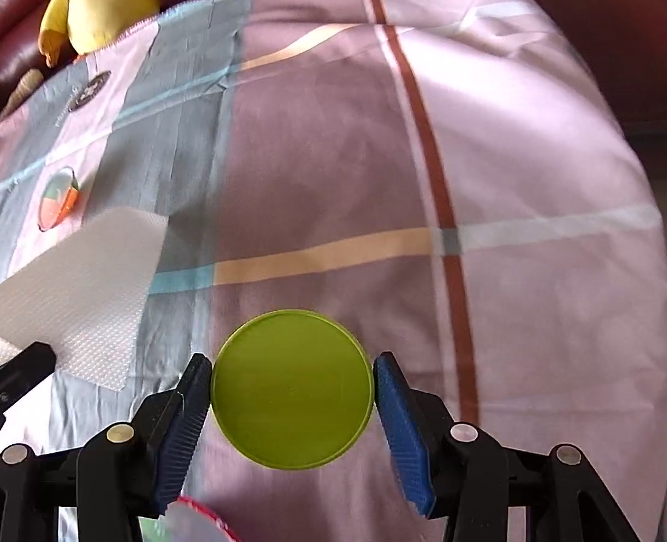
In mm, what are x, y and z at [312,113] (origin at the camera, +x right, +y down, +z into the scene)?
(-13, -113, 252)

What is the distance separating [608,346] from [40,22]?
123.3 cm

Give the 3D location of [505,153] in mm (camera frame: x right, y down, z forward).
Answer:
(105, -70, 200)

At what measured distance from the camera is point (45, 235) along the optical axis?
29.6 cm

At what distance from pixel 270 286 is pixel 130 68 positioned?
0.391 meters

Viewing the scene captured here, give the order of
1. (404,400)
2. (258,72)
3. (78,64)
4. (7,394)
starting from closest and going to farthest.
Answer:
(404,400) < (7,394) < (258,72) < (78,64)

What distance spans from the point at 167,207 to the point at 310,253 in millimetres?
126

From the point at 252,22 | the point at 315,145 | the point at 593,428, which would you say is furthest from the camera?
the point at 252,22

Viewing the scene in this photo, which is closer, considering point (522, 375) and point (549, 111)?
point (522, 375)

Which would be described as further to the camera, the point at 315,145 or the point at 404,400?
the point at 315,145

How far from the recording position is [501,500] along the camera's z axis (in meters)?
0.056

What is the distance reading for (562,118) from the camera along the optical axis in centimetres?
18.4

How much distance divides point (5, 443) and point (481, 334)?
1.303 ft

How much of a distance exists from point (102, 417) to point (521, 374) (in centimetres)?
25.5

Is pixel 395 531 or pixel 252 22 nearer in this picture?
pixel 395 531

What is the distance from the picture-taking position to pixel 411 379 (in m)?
0.171

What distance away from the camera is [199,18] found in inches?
14.76

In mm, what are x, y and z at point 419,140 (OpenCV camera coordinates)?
(55, -81, 220)

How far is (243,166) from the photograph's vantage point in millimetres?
252

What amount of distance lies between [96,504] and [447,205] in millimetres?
201

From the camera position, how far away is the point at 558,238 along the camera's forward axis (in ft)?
0.572

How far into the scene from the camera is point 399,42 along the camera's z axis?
24.3 cm

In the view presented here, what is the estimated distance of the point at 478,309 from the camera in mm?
175
